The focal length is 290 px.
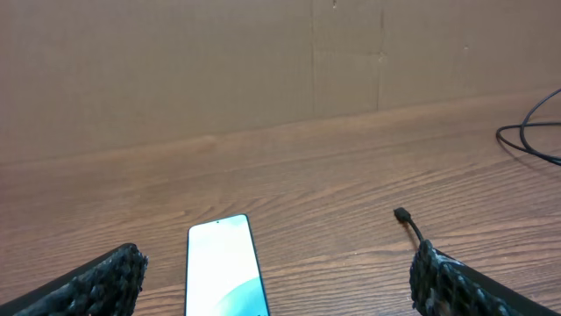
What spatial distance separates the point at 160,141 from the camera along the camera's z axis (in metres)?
0.615

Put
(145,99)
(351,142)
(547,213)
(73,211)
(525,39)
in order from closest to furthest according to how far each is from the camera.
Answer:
1. (547,213)
2. (73,211)
3. (351,142)
4. (145,99)
5. (525,39)

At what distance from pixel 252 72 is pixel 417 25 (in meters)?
0.354

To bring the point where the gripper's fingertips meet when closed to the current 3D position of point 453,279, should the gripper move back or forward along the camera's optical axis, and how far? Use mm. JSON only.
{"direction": "back", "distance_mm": 19}

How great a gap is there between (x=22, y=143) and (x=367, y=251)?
0.695m

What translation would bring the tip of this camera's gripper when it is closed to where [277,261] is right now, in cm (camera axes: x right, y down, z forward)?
(-0.3, 7.7, 21.4)

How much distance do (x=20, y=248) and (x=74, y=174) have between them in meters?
0.190

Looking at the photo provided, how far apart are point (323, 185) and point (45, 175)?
0.524 metres

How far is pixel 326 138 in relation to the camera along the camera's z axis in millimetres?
554

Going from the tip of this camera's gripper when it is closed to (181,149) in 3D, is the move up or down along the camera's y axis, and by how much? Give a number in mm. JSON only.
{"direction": "up", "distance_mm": 52}

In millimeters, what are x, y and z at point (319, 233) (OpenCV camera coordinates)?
(45, 89, 338)

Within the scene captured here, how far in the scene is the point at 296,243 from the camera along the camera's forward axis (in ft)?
1.074

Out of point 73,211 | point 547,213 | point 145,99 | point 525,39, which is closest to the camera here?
point 547,213

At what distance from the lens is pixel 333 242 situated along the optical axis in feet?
1.061

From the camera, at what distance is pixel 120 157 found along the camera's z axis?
1.871 feet

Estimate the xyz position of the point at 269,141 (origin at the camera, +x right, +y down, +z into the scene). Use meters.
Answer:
(-0.023, -0.033, 0.563)

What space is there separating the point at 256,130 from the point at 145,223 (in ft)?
1.000

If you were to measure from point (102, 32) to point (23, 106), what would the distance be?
22.4 cm

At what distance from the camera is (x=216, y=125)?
0.616 metres

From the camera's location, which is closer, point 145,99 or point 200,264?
point 200,264

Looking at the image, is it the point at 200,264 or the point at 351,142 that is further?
the point at 351,142

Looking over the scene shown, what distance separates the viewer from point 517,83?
672mm

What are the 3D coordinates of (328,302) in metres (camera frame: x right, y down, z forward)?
(0.043, 0.133, 0.262)

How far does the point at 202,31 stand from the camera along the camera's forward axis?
0.530m

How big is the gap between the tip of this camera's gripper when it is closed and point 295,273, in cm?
21.6

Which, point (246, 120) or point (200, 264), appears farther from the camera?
point (246, 120)

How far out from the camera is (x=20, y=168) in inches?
22.49
